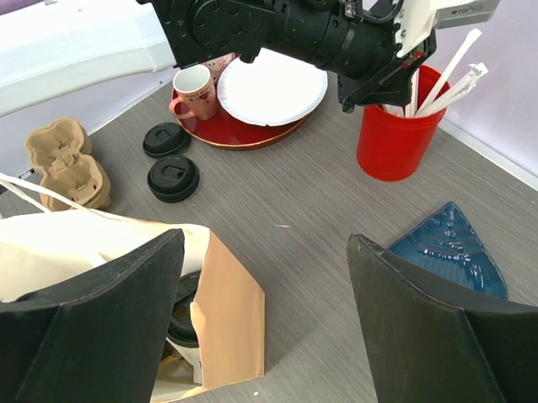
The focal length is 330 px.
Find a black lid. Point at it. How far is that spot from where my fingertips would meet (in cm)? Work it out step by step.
Where the fingertips would meet: pixel (264, 240), depth ≈ 14.9 cm
Black lid: pixel (174, 175), depth ≈ 56.7 cm
Ahead = object depth − fingertip depth = 56.7 − 14.9 = 41.8 cm
Right of the fingertips ≈ -16.2 cm
Down from the fingertips ≈ -6.2 cm
Total distance = √(ahead² + right² + down²) = √(41.8² + (-16.2)² + (-6.2)²) = 45.3 cm
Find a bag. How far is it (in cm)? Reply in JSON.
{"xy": [47, 248], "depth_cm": 30.1}
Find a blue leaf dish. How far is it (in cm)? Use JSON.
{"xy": [445, 247], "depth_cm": 46.2}
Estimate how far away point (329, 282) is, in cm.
48.4
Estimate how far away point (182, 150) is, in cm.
62.2
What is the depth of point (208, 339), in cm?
23.8
